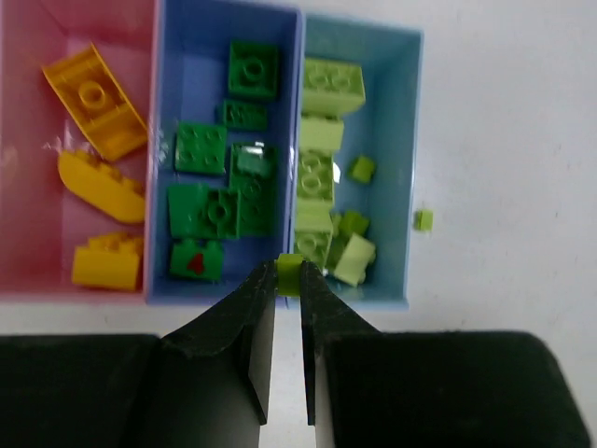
The distance from the camera to point (398, 350) is 1.3 in.
The camera sees point (149, 185) at a depth of 7.5 in.
distance from point (392, 298) to point (119, 110) is roughly 7.7 in
